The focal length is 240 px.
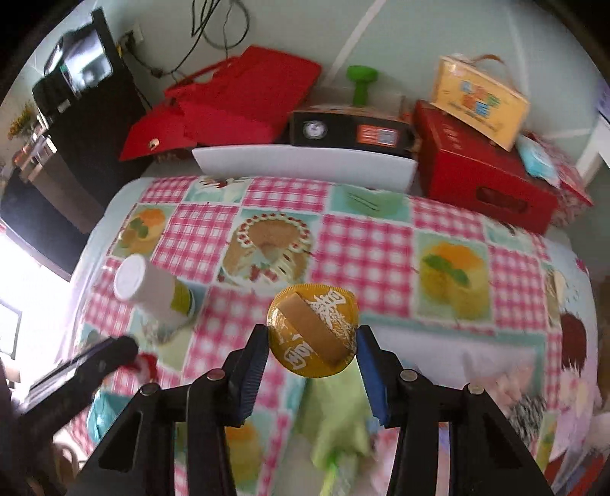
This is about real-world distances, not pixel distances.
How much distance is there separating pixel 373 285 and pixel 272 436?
0.200 m

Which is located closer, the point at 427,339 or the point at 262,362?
the point at 262,362

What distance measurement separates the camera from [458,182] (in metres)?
0.332

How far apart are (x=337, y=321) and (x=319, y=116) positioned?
1.002ft

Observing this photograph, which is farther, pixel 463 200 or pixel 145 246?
pixel 463 200

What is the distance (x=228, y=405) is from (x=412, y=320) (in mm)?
225

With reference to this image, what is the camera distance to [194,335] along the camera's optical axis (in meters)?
0.251

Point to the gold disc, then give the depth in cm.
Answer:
(313,330), 11.1 cm

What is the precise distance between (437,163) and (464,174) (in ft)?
0.190

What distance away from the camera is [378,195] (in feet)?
1.036

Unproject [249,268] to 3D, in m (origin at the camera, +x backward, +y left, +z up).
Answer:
(-0.284, 0.075, 0.000)

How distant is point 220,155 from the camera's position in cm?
37.5

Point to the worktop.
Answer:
(366, 248)

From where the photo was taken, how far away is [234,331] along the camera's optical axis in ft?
0.823

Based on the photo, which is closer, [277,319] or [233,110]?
[277,319]

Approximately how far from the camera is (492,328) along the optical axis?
8.62 inches

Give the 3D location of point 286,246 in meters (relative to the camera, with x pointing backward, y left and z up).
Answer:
(-0.292, 0.029, 0.028)

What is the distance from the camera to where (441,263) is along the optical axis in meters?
0.263

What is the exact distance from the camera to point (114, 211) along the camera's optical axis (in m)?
0.364
